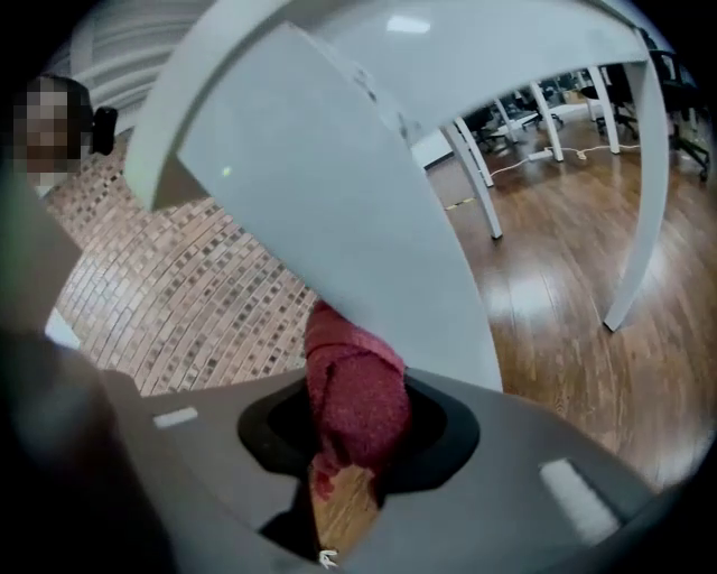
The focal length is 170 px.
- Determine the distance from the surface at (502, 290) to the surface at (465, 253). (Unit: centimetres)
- 36.8 cm
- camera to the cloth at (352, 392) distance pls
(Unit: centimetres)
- 6.5 cm
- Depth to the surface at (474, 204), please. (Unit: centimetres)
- 119.0 cm
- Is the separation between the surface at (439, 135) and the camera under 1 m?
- nope
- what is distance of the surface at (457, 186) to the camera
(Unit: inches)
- 62.8 in
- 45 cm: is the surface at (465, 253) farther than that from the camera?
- yep
